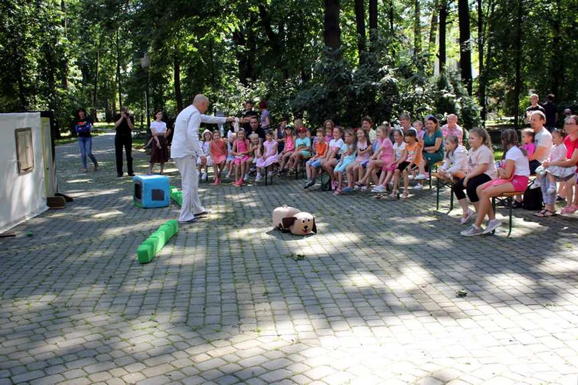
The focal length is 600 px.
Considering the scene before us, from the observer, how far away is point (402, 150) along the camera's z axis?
41.8 feet

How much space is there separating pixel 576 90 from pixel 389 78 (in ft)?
43.5

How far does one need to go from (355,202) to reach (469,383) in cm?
817

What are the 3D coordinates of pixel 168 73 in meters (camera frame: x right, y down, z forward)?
(-7.77, -7.64, 38.56)

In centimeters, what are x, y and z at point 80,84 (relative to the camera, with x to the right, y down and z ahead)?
(-1654, -856, 4750)

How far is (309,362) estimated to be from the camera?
449 cm

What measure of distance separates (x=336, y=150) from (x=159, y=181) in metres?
4.30

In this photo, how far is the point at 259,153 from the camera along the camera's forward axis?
51.7 ft

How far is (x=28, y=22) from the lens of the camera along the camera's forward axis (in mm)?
34438

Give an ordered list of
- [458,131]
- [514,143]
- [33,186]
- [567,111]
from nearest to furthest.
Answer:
1. [514,143]
2. [33,186]
3. [458,131]
4. [567,111]

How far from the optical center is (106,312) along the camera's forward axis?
575 cm

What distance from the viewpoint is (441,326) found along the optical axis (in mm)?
5223

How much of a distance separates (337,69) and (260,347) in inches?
518

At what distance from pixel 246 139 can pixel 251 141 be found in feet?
1.05

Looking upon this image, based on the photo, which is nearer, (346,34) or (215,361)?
(215,361)

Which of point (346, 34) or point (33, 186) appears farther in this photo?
point (346, 34)

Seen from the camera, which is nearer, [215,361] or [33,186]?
[215,361]

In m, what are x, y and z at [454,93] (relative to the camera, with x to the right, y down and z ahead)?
(5.47, -3.28, 19.80)

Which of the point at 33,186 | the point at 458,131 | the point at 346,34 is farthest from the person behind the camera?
the point at 346,34

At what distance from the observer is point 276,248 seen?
27.4ft

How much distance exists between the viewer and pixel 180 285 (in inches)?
260

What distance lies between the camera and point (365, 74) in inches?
659

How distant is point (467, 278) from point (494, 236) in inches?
93.3
